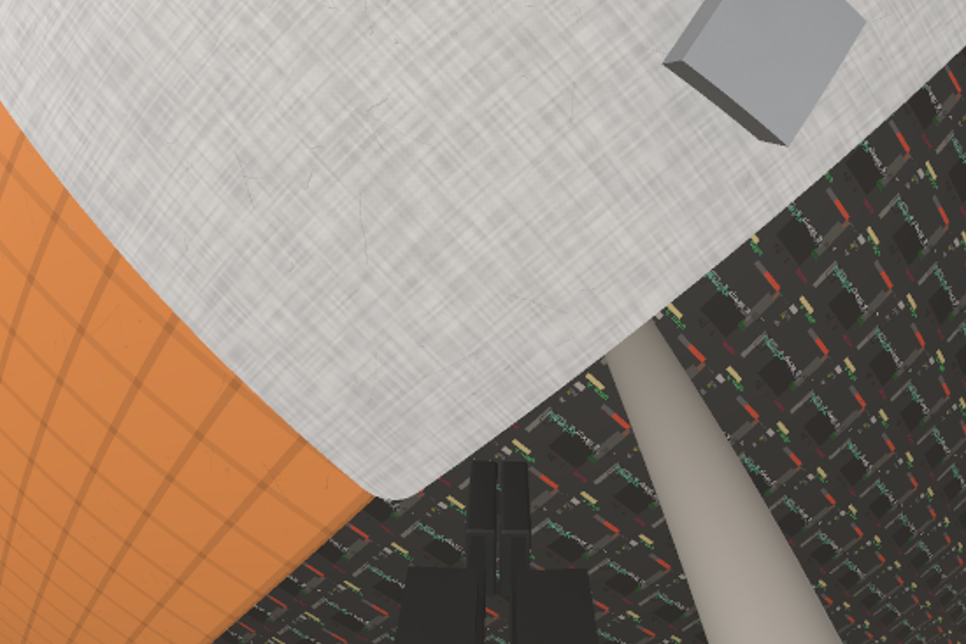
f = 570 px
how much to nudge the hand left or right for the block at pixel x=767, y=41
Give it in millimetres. right by 62 mm
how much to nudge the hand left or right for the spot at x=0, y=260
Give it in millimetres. left by 176 mm
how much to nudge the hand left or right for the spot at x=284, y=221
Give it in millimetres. left by 57 mm
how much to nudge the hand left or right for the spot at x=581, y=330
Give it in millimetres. right by 23 mm
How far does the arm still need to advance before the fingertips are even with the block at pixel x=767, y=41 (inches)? 0.3 in
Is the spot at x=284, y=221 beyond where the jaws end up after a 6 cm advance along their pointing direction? no
